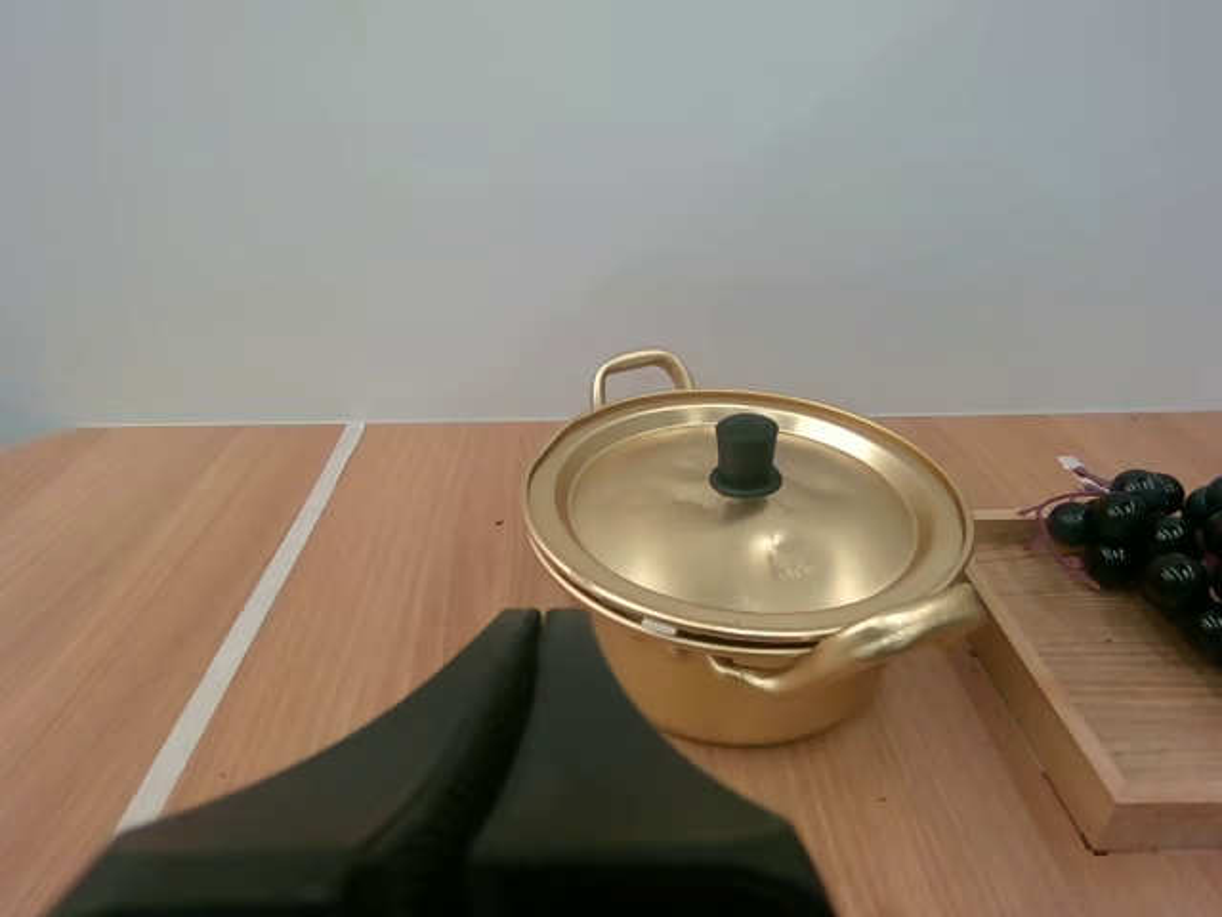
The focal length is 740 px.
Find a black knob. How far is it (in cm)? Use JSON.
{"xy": [745, 472], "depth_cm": 28.0}
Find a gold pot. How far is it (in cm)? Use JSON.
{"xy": [757, 545], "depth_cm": 26.0}
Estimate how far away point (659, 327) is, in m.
0.471
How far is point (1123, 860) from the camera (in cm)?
23.7
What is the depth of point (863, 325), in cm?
47.5
